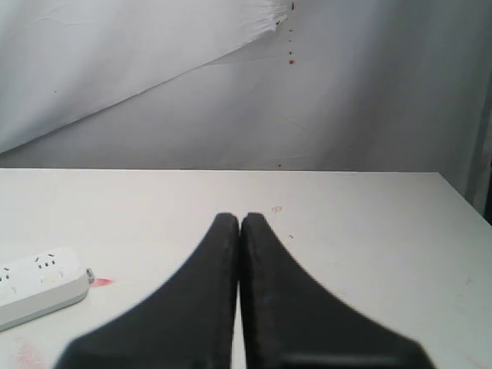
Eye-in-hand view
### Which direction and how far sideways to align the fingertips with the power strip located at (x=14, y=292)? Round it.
20 centimetres to the left to line up with the power strip located at (x=14, y=292).

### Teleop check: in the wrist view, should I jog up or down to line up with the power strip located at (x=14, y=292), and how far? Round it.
Around 19 centimetres down, I think.

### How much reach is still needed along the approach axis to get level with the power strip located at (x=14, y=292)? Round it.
22 centimetres from the fingertips.

